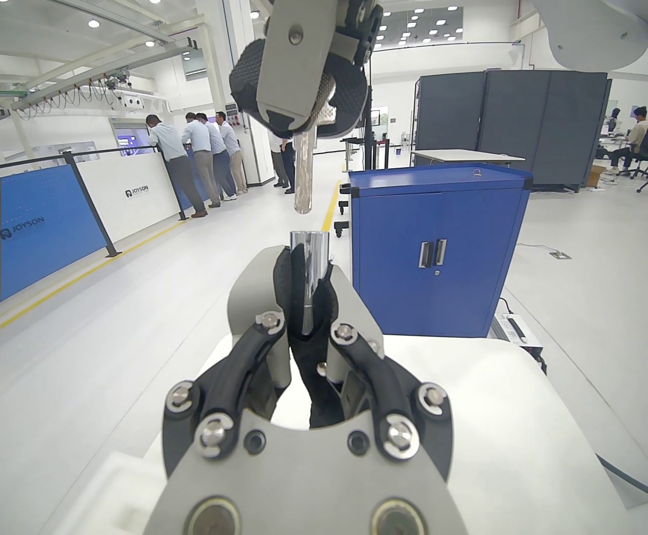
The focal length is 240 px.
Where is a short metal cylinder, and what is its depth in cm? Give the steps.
Position in the image: (311, 242)
Endpoints: (309, 231), (309, 333)
Apparent span = 333 − 231 = 102 px
Physical span ≈ 4.7 cm
Depth = focal length × physical span / apparent span = 240 × 4.7 / 102 = 11.1 cm
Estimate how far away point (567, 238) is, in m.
2.065
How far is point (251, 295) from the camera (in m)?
0.093
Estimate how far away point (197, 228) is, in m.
3.608
